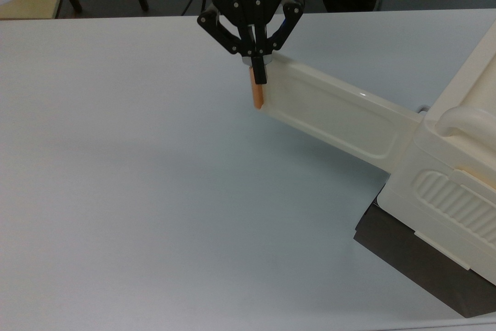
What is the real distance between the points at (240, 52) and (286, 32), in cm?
6.3
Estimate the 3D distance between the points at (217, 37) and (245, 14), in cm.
4.5
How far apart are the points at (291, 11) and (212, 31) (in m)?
0.097
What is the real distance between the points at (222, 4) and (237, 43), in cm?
4.9
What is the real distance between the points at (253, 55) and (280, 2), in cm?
7.2
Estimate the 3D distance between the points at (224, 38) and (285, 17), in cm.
7.8
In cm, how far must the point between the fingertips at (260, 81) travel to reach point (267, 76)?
1.5
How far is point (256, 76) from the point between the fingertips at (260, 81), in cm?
1.6
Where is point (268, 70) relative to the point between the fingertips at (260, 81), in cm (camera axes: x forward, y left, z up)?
-1.6, -1.2, 1.1
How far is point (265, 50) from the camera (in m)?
0.501
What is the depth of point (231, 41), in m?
0.497
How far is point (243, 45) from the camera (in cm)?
49.7
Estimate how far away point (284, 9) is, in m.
0.480
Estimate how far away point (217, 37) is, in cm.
49.3
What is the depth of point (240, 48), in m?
0.506
